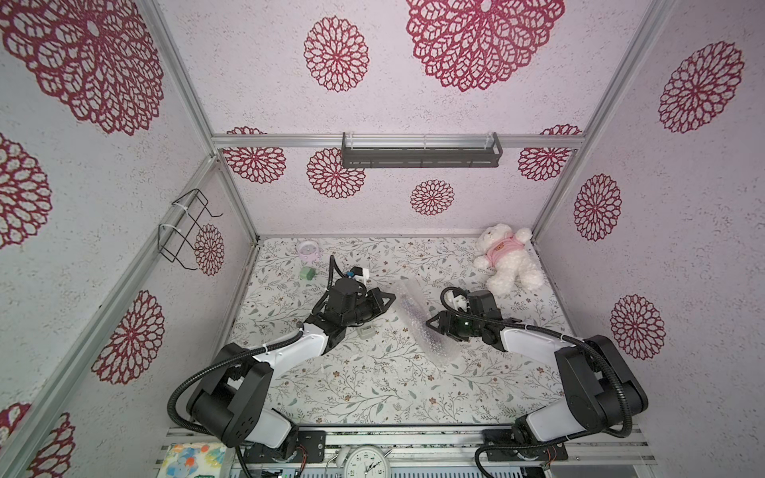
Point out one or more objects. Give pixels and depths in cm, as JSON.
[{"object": "small green cube", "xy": [305, 273], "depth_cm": 109.4}, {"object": "pink tape roll", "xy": [310, 253], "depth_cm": 115.1}, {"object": "white teddy bear pink shirt", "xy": [503, 251], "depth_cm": 107.0}]
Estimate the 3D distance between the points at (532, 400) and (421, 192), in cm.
77.1
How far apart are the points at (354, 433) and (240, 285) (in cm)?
69.3
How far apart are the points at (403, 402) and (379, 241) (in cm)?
63.0
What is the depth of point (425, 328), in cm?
90.9
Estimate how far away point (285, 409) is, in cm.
81.6
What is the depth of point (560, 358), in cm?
48.4
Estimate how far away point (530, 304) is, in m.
1.030
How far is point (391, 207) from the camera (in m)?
1.178
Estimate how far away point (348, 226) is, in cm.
125.6
